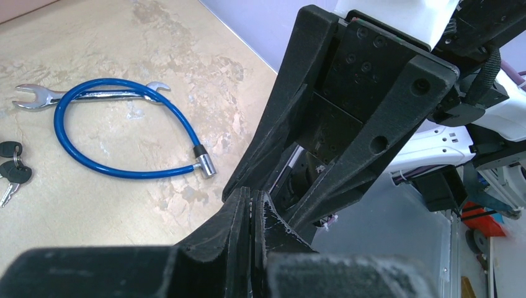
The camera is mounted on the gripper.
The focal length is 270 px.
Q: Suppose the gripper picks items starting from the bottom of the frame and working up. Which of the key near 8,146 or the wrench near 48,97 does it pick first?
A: The key.
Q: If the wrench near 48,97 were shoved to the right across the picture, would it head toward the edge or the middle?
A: The middle.
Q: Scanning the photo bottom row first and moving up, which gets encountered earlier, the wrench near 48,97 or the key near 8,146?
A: The key.
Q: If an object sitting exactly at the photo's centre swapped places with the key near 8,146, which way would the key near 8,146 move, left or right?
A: Right.
